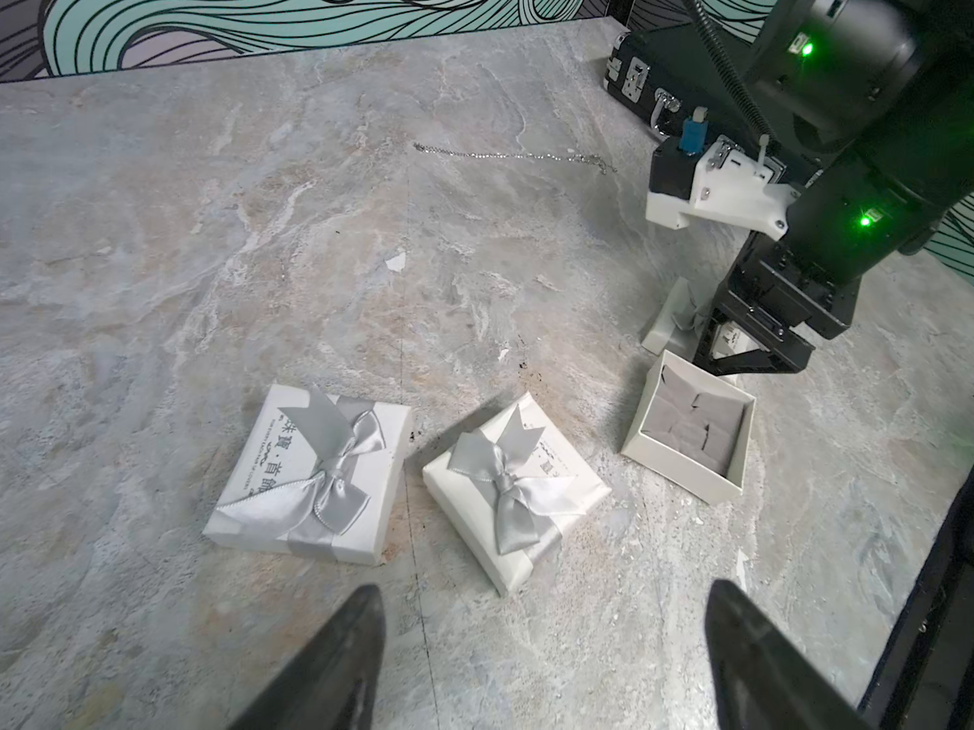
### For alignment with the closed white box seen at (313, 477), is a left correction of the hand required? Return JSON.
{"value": true}

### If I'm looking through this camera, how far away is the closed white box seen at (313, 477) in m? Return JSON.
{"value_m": 0.209}

